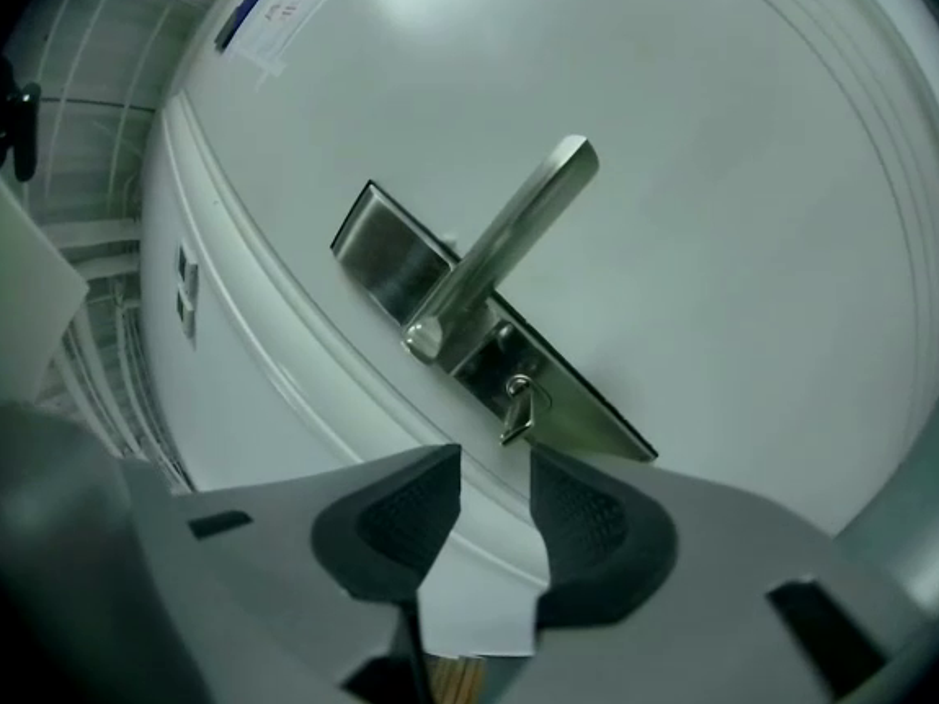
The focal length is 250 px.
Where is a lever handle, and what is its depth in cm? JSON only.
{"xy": [562, 175], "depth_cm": 8.8}
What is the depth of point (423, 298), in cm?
17.2
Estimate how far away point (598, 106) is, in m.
0.126
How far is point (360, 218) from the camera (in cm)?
17.1
